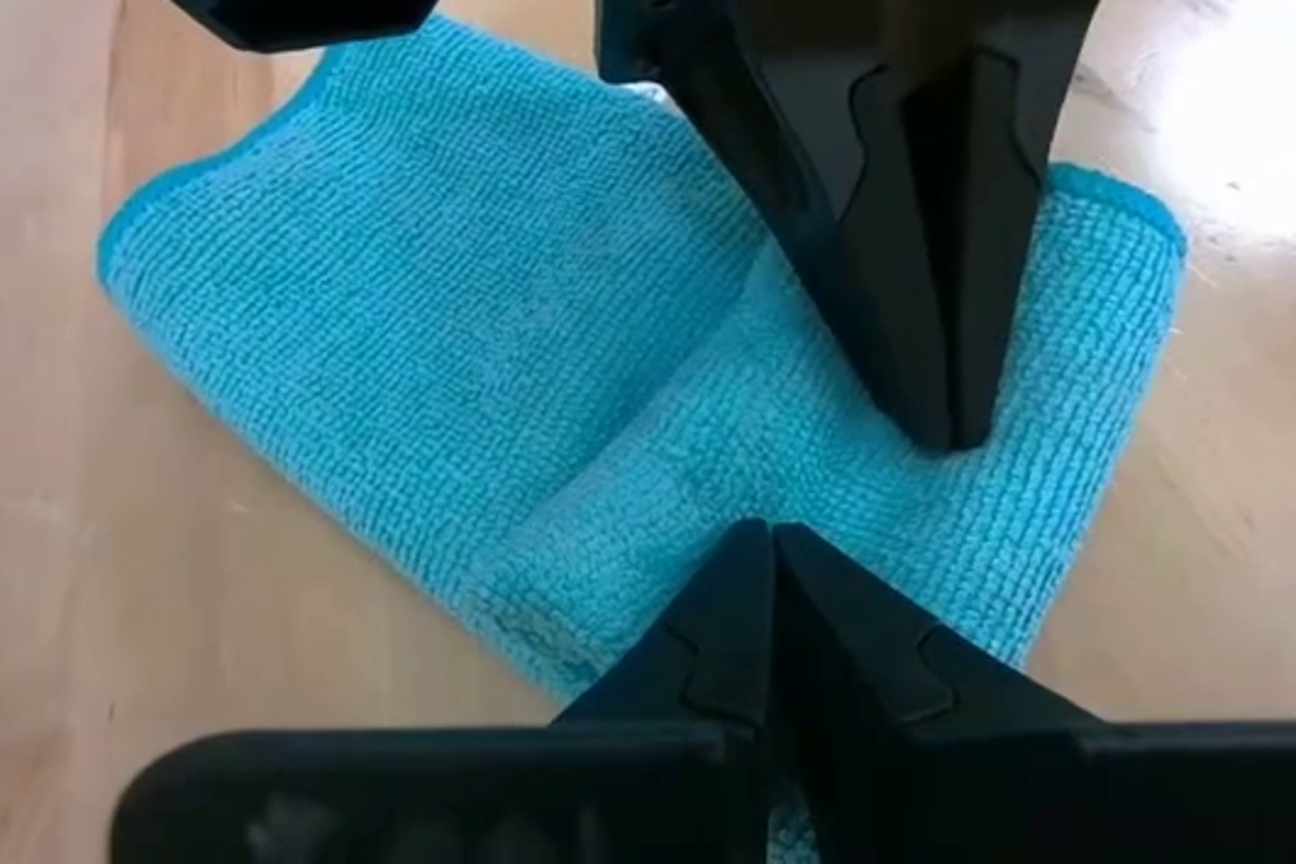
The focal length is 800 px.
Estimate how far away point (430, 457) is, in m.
0.122
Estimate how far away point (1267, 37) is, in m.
0.153
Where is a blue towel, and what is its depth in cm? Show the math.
Location: (455, 286)
Opposite edges: (100, 265), (1098, 497)
Span in the image = sqrt((1098 - 100)^2 + (497 - 265)^2) = 1025 px
Real span ≈ 16.1 cm
Distance = focal length * real span / span in the image = 800 * 16.1 / 1025 = 12.6 cm
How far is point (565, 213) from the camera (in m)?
0.142
